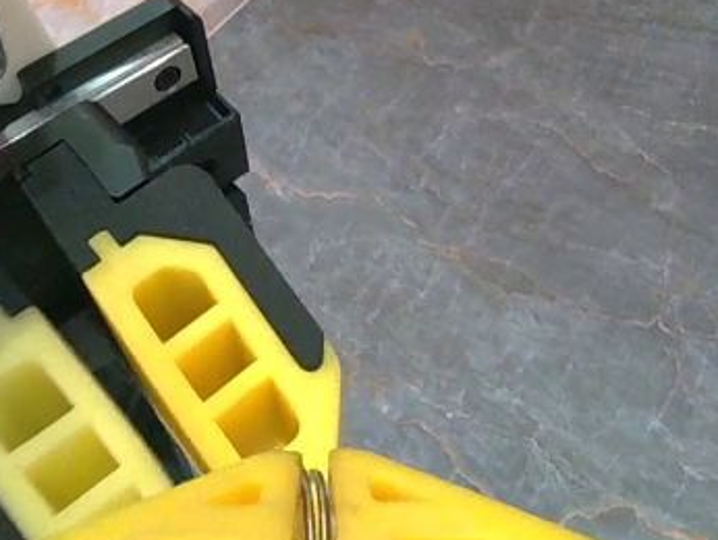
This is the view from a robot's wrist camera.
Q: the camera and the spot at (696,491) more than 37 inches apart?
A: no
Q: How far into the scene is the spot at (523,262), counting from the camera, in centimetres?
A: Estimated at 48.5 centimetres.
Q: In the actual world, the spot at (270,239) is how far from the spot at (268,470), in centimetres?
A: I'd say 49.8 centimetres.
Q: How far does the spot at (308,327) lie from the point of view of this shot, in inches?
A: Somewhere near 5.1 inches.
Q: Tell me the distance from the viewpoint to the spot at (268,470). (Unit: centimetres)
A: About 8.6 centimetres from the camera.
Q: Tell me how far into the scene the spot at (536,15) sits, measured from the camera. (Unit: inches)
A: Close to 21.6 inches.
